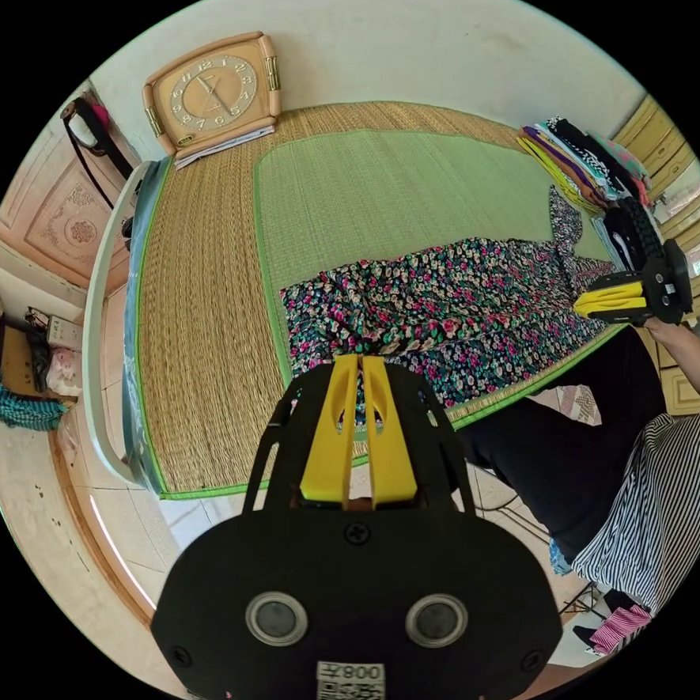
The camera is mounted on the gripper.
Q1. Please determine how far apart the spot at pixel (482,355) and the spot at pixel (447,348) are. Give it in meters. Digits only.
A1. 0.070

Q2. what is distance of the spot at pixel (178,462) to the camera
Give it in meters. Digits only.
A2. 0.306

Q3. What distance separates the spot at pixel (315,233) from the camera? Give it in meters. Digits only.
A3. 0.409

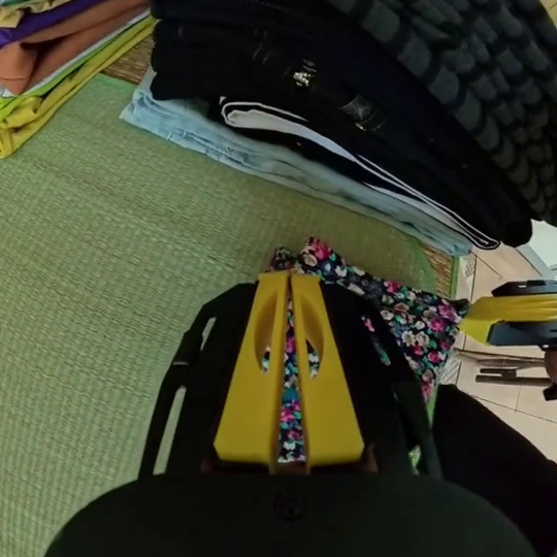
Q4. Please determine how far apart the spot at pixel (102,107) and the spot at pixel (47,220) are. Give it in meters. Digits only.
A4. 0.152

Q5. what is distance of the spot at pixel (145,274) to the camera
Give it in meters. Digits only.
A5. 0.261

Q6. What distance separates the spot at pixel (47,220) from the camera? Give it in meters. Digits only.
A6. 0.238

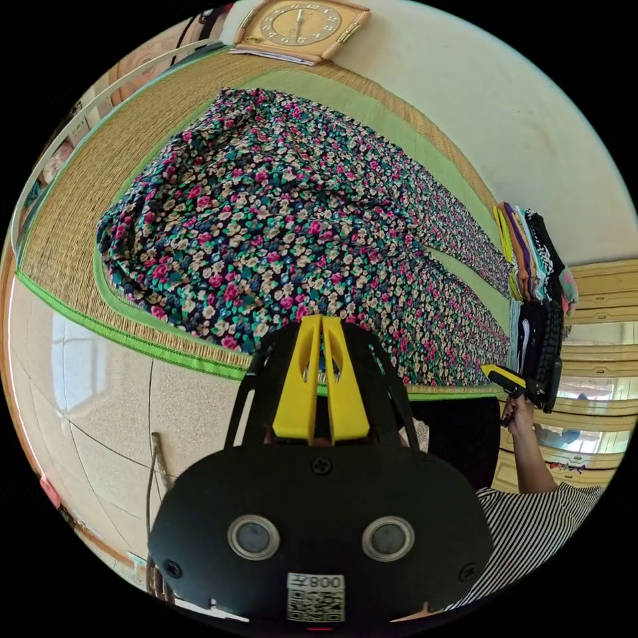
Q7. Please determine how far apart the spot at pixel (233,252) and the spot at pixel (295,413) are. Give it in meters. Digits only.
A7. 0.194

Q8. what is distance of the spot at pixel (397,334) to the camera
Give it in meters. Digits only.
A8. 0.277

Q9. What distance separates the spot at pixel (353,222) from the camera? Give it in meters. Digits only.
A9. 0.244

